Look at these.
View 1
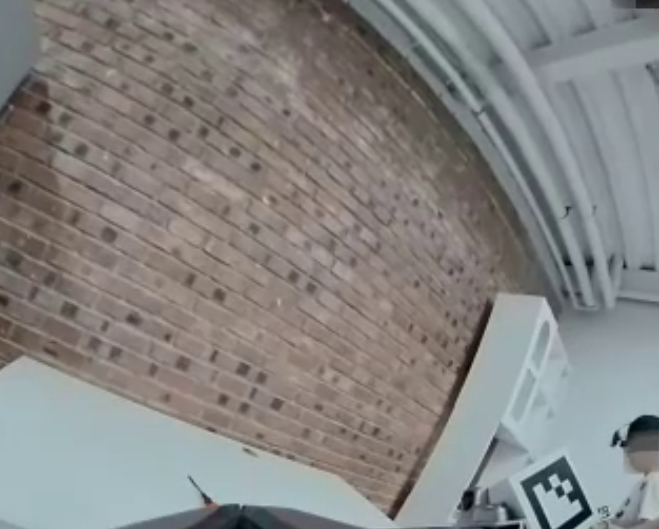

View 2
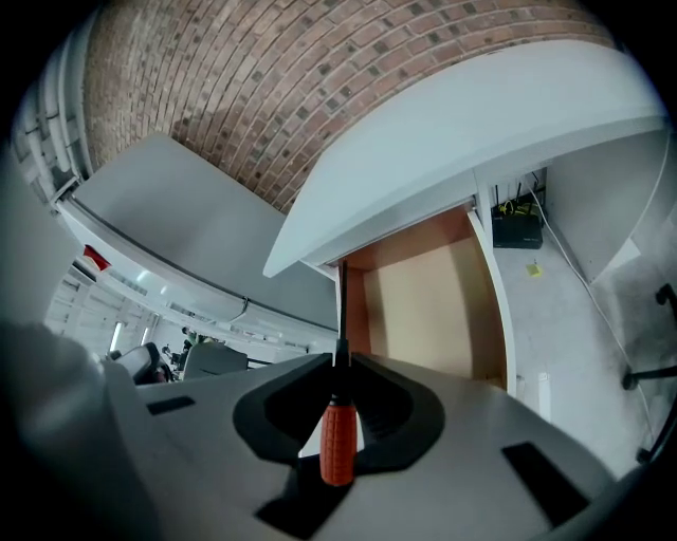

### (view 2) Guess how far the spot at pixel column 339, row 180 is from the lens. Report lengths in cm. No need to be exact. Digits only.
25

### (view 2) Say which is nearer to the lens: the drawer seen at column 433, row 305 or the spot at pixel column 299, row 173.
drawer seen at column 433, row 305

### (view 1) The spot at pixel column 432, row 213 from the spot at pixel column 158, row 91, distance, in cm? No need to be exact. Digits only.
122

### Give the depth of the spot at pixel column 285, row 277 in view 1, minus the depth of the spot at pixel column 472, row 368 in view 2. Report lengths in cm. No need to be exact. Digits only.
85

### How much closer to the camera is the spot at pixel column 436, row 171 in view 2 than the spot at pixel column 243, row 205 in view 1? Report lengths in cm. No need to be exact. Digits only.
90

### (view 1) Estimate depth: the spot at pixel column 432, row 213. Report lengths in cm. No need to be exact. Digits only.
156

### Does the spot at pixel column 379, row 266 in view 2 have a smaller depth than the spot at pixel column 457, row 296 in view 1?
yep

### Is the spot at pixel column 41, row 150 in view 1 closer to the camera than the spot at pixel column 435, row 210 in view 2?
nope

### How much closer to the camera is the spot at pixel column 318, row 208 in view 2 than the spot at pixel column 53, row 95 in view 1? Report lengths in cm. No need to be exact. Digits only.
44

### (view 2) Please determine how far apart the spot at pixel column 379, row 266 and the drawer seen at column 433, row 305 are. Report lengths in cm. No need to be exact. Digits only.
16

